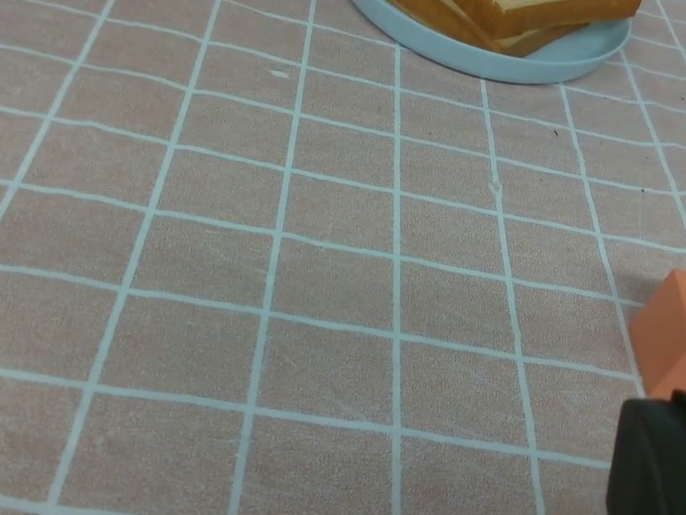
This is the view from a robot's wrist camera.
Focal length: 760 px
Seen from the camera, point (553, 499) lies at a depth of 25.6 centimetres.
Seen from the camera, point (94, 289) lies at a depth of 27.3 centimetres.
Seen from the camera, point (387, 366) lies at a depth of 27.9 centimetres.
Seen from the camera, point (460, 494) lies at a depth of 24.8 centimetres.
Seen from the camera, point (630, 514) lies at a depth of 10.1 centimetres.
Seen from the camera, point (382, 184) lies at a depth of 35.6 centimetres.
